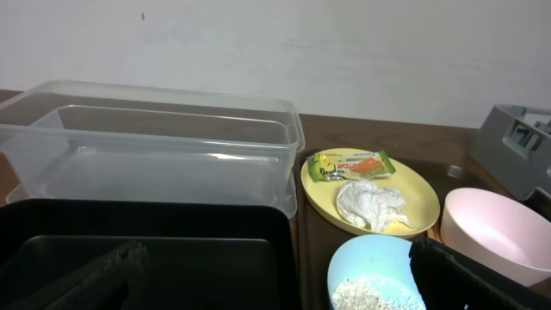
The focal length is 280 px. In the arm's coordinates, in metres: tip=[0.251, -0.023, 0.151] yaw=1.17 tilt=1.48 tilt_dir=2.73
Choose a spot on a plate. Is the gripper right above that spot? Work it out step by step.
Plate: at (422, 210)
Spot straight below the gripper: below the image
Error right in the image ~ 0.217 m
Error up in the image ~ 0.219 m
Image right, in the arm's axes = (cos(yaw), sin(yaw)) = (cos(1.17), sin(1.17)) = (0.390, 0.921)
Image up, in the arm's axes = (-sin(yaw), cos(yaw)) = (-0.921, 0.390)
Move = error right * image right + error up * image up = 0.217 * (0.390, 0.921) + 0.219 * (-0.921, 0.390) = (-0.117, 0.285) m
Goal = tip + move = (0.251, -0.023) + (-0.117, 0.285) = (0.134, 0.262) m
Distance to move = sqrt((-0.117)**2 + 0.285**2) = 0.308 m
Lined up (within 0.02 m)? 0.308 >= 0.02, so no
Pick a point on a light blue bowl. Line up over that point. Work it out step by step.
Light blue bowl: at (372, 257)
Spot straight below the gripper: below the image
Error right in the image ~ 0.118 m
Error up in the image ~ 0.126 m
Image right, in the arm's axes = (cos(yaw), sin(yaw)) = (cos(1.17), sin(1.17)) = (0.390, 0.921)
Image up, in the arm's axes = (-sin(yaw), cos(yaw)) = (-0.921, 0.390)
Move = error right * image right + error up * image up = 0.118 * (0.390, 0.921) + 0.126 * (-0.921, 0.390) = (-0.070, 0.158) m
Goal = tip + move = (0.251, -0.023) + (-0.070, 0.158) = (0.181, 0.135) m
Distance to move = sqrt((-0.070)**2 + 0.158**2) = 0.173 m
Lined up to begin with (within 0.02 m)? 0.173 >= 0.02, so no
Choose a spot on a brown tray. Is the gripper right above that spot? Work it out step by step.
Brown tray: at (322, 237)
Spot straight below the gripper: below the image
Error right in the image ~ 0.074 m
Error up in the image ~ 0.164 m
Image right, in the arm's axes = (cos(yaw), sin(yaw)) = (cos(1.17), sin(1.17)) = (0.390, 0.921)
Image up, in the arm's axes = (-sin(yaw), cos(yaw)) = (-0.921, 0.390)
Move = error right * image right + error up * image up = 0.074 * (0.390, 0.921) + 0.164 * (-0.921, 0.390) = (-0.122, 0.132) m
Goal = tip + move = (0.251, -0.023) + (-0.122, 0.132) = (0.129, 0.109) m
Distance to move = sqrt((-0.122)**2 + 0.132**2) = 0.180 m
Lined up (within 0.02 m)? 0.180 >= 0.02, so no
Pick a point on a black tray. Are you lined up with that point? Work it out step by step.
Black tray: at (219, 246)
Spot straight below the gripper: below the image
Error right in the image ~ -0.040 m
Error up in the image ~ 0.138 m
Image right, in the arm's axes = (cos(yaw), sin(yaw)) = (cos(1.17), sin(1.17)) = (0.390, 0.921)
Image up, in the arm's axes = (-sin(yaw), cos(yaw)) = (-0.921, 0.390)
Move = error right * image right + error up * image up = -0.040 * (0.390, 0.921) + 0.138 * (-0.921, 0.390) = (-0.143, 0.017) m
Goal = tip + move = (0.251, -0.023) + (-0.143, 0.017) = (0.108, -0.006) m
Distance to move = sqrt((-0.143)**2 + 0.017**2) = 0.144 m
Lined up (within 0.02 m)? 0.144 >= 0.02, so no
